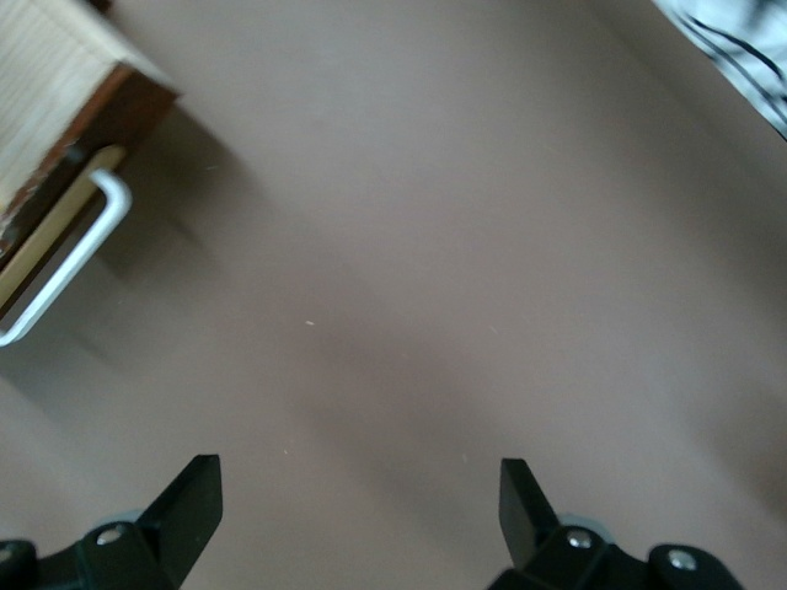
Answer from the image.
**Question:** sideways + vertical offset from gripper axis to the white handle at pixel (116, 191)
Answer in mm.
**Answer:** left: 199, then up: 117

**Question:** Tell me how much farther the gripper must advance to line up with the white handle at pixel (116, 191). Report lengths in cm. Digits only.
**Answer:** 21.0

